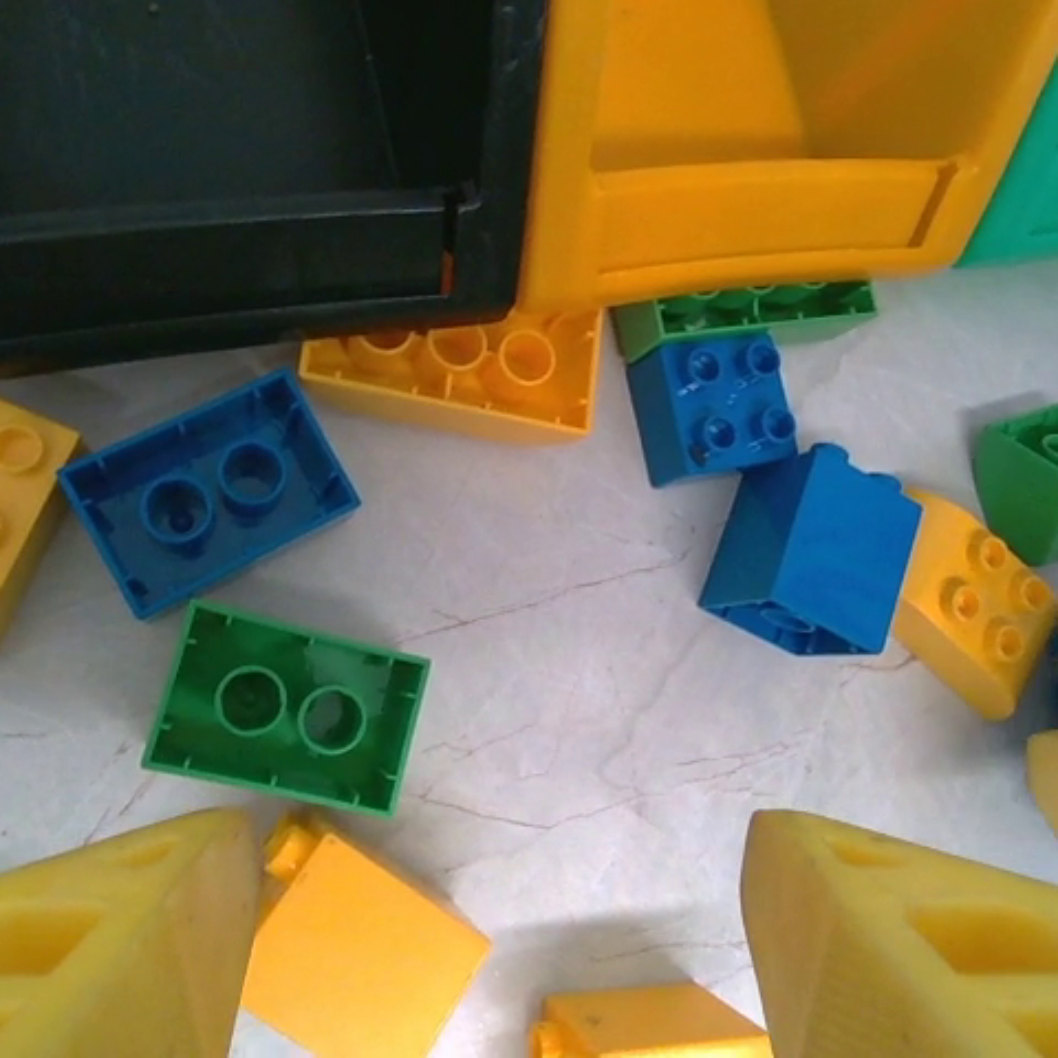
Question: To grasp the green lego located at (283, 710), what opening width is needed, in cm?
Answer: 3.1 cm

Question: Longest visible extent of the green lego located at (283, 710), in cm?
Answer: 4.8 cm

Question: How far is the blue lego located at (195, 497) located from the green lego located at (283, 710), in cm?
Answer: 4.6 cm

